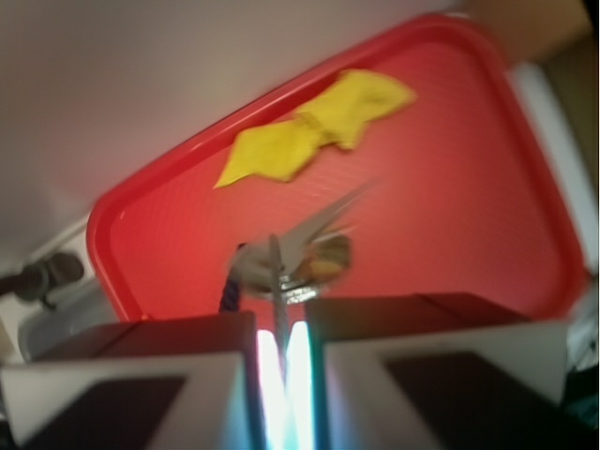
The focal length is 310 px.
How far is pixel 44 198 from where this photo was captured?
0.807 feet

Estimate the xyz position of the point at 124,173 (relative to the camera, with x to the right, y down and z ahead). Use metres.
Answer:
(-0.144, -0.050, 0.273)

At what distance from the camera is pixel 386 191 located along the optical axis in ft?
0.865

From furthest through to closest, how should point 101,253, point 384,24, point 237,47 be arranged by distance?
1. point 101,253
2. point 384,24
3. point 237,47

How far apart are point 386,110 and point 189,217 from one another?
0.196 m

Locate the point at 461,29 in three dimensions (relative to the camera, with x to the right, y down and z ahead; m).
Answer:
(0.143, -0.162, 0.234)

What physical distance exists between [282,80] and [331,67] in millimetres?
41

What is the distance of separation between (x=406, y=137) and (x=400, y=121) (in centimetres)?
1.4

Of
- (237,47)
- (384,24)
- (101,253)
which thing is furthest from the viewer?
(101,253)

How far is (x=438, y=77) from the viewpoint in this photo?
0.250m

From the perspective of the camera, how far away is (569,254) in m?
0.244

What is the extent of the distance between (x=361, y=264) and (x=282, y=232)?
0.075 m

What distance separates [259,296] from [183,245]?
8.6 centimetres

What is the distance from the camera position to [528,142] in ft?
0.782

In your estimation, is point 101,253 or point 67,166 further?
point 101,253

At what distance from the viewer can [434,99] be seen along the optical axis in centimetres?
25.2

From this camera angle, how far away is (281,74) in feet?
0.788

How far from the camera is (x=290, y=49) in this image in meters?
0.216

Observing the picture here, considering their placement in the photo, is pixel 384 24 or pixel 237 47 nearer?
pixel 237 47

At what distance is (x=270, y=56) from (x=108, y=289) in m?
0.252

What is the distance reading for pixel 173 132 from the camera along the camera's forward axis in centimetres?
25.1

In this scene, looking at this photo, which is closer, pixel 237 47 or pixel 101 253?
pixel 237 47

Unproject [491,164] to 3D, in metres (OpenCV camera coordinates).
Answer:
(0.174, -0.055, 0.251)
